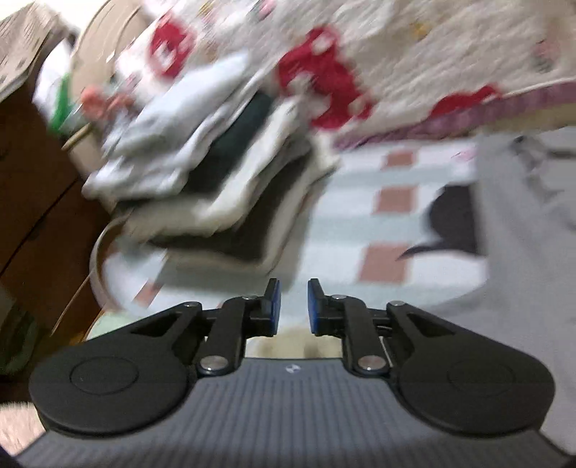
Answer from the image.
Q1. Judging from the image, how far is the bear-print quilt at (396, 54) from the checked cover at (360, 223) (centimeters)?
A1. 36.8 centimeters

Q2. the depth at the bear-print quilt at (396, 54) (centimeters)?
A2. 44.5 centimeters

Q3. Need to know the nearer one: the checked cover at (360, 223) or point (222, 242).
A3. point (222, 242)

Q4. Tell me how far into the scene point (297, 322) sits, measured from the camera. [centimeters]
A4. 34.5 centimeters

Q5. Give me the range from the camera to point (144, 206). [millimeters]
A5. 378 millimeters

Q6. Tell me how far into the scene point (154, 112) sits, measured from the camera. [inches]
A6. 12.7 inches

